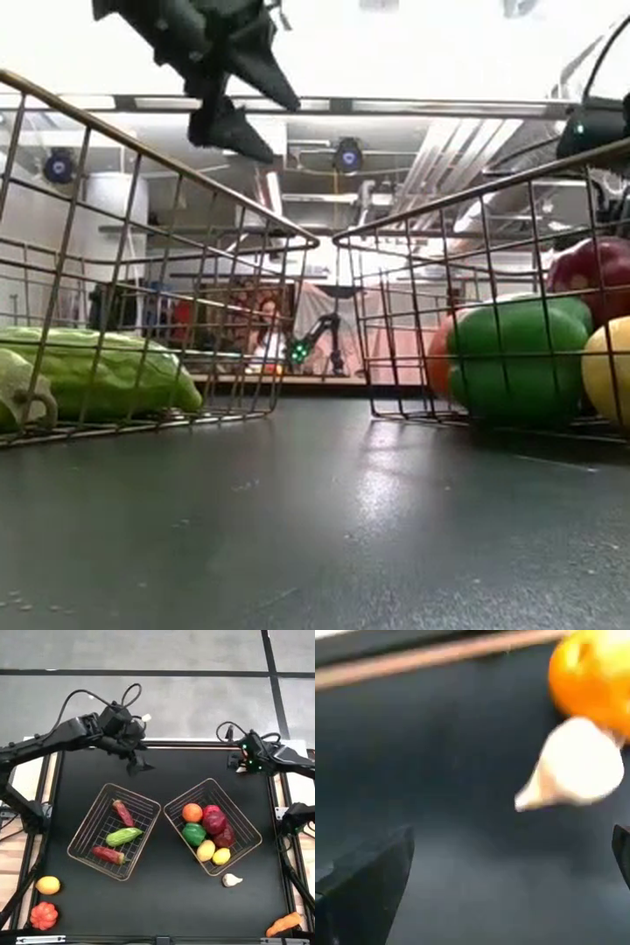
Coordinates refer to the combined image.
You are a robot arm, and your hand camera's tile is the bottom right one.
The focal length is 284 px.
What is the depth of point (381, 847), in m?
0.083
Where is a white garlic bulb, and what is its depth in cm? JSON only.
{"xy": [574, 765], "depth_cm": 15.1}
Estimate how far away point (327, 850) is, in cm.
21.2
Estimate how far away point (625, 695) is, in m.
0.136
